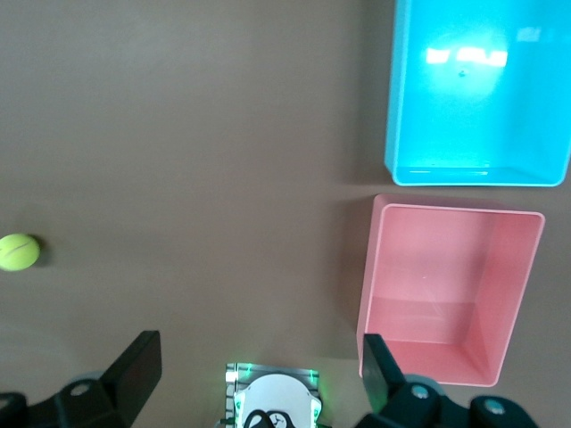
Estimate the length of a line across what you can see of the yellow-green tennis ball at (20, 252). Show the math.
True size ≈ 6.4 cm
Endpoints: (20, 234), (20, 269)
Apparent size = 269 - 234 = 35 px
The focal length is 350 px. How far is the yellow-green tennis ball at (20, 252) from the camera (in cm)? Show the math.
Depth = focal length * true size / apparent size = 350 * 6.4 / 35 = 64.0 cm
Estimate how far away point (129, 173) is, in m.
0.61
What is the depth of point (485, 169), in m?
0.57
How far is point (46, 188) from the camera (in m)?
0.62
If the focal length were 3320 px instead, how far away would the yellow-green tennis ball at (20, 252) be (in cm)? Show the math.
Depth = focal length * true size / apparent size = 3320 * 6.4 / 35 = 607.1 cm
